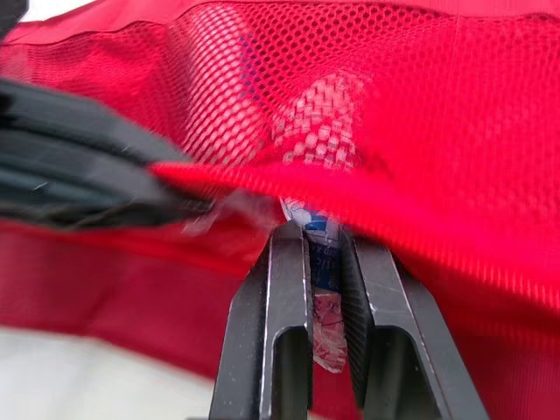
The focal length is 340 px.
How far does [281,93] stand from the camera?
114mm

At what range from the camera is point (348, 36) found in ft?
0.387

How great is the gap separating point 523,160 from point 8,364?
0.694 ft

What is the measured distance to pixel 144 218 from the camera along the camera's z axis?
9.5 cm

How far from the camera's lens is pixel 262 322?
6.1 centimetres

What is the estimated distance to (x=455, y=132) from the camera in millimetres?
98

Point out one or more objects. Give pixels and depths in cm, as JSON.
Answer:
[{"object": "small blue-and-white wrapped packet", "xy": [323, 263], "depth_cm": 8.2}]

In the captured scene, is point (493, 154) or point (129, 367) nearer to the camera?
point (493, 154)

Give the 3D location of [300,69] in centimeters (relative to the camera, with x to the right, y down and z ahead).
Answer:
(0.7, -4.8, 11.8)

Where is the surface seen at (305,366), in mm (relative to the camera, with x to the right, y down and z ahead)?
(4, 28, 61)

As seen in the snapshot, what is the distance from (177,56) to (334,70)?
7.2 centimetres

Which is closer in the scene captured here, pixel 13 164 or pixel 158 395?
pixel 13 164

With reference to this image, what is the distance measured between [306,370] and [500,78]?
102 mm

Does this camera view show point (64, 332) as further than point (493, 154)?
Yes

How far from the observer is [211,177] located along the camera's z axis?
8.3 centimetres

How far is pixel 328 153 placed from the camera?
0.093 metres

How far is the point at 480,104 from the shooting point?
10.0 centimetres

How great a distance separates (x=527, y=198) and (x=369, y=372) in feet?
0.200
